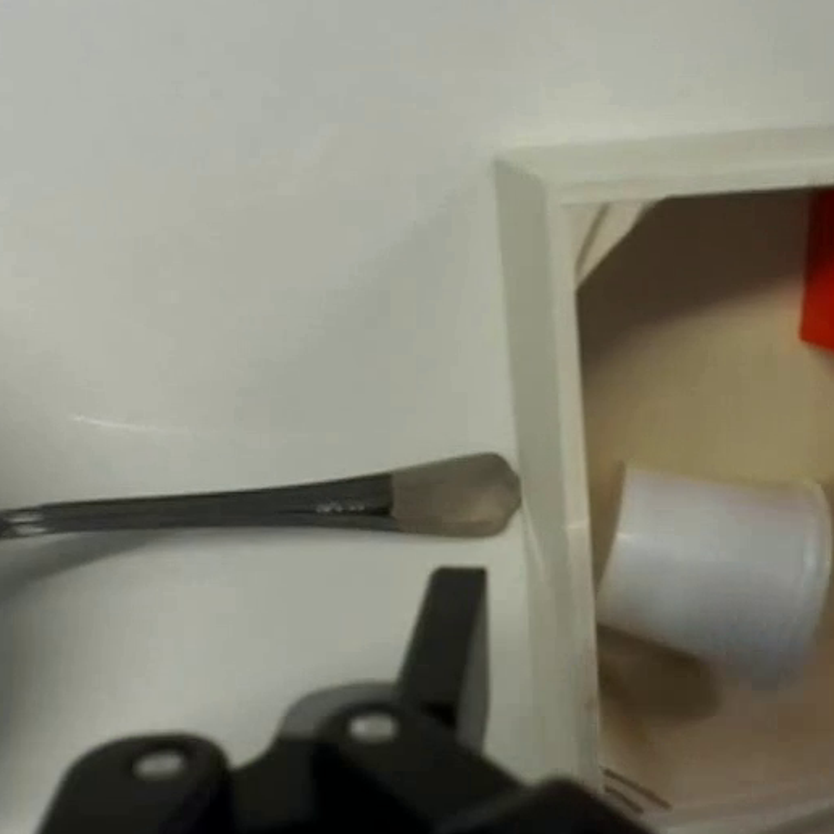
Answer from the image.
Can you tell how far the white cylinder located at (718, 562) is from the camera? 9.4 inches
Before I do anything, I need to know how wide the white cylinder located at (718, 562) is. 1.7 inches
